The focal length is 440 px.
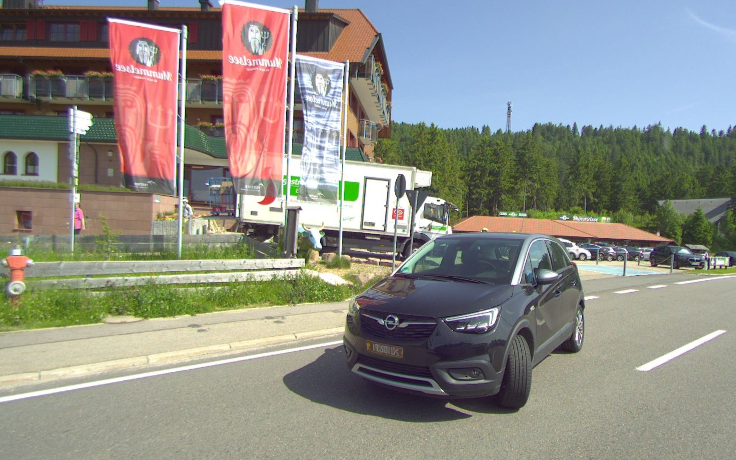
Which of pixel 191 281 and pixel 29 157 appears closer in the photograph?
pixel 191 281

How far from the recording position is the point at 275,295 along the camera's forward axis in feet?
29.0

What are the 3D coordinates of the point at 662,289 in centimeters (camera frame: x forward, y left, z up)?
(1323, -929, -180)

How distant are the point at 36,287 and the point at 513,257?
277 inches

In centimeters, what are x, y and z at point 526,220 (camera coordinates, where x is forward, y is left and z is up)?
(7828, -2904, 163)

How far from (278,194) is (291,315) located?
3335 millimetres

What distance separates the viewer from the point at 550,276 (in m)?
4.43

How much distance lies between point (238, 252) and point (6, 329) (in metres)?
4.69

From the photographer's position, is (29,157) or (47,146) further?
(29,157)

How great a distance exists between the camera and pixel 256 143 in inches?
381

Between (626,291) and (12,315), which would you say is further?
(626,291)

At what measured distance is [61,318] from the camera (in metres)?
6.49

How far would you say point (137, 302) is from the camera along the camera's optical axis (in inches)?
296

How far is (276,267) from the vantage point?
9089 mm

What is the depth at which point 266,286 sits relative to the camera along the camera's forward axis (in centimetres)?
893

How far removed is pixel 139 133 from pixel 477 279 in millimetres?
9988

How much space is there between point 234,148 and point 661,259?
32326 mm

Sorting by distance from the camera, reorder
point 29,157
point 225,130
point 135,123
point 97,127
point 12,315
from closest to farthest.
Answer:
1. point 12,315
2. point 225,130
3. point 135,123
4. point 97,127
5. point 29,157

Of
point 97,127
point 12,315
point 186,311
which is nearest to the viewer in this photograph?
point 12,315

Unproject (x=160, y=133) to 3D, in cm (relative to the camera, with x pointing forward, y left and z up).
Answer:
(1129, 518, 232)

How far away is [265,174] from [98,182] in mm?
16072

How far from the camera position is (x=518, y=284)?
4.36 meters

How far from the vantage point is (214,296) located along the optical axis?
8.22 metres
